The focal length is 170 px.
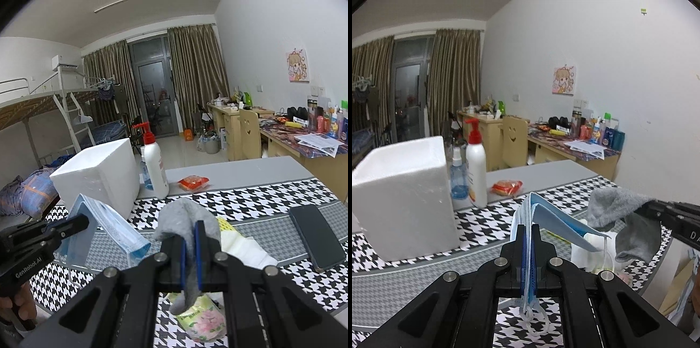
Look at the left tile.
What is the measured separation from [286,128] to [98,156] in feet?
3.41

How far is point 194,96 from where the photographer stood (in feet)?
11.21

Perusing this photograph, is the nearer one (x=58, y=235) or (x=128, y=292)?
(x=128, y=292)

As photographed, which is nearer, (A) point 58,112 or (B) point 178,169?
(B) point 178,169

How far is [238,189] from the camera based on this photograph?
1.314 ft

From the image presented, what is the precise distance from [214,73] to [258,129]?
3024 mm

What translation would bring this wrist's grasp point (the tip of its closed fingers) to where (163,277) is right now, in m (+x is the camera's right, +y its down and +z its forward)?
(-0.019, 0.005, -0.060)

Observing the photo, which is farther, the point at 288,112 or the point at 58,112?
the point at 58,112

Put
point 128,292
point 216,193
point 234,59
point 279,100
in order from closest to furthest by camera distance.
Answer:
point 128,292 → point 216,193 → point 279,100 → point 234,59

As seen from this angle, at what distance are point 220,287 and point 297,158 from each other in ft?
2.40

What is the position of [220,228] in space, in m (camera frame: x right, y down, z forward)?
(0.086, 0.100, 0.284)

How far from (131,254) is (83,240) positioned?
0.08 meters

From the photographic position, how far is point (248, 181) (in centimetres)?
42.6

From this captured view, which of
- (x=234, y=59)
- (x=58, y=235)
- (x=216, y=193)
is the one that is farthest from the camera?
(x=234, y=59)

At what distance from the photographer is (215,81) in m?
3.23

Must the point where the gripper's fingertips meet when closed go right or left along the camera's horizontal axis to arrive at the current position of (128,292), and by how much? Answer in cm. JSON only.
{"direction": "left", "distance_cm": 3.7}

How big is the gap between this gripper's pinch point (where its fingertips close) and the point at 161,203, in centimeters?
29.4

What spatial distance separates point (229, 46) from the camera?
2.39 meters

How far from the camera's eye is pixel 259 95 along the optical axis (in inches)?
72.46

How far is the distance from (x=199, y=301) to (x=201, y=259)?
14.3 cm

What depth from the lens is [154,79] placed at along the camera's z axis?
11.379 feet

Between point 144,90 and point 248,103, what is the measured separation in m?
2.50

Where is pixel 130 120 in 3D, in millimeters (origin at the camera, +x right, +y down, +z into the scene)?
(-1051, -1274, 3738)

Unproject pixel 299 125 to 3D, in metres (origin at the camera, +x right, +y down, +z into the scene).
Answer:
(0.827, -0.342, 0.829)

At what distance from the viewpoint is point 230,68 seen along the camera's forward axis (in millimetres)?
2701

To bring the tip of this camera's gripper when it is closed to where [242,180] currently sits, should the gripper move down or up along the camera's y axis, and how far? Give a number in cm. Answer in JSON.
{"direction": "up", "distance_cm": 2.6}

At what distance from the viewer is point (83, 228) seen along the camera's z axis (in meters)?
0.16
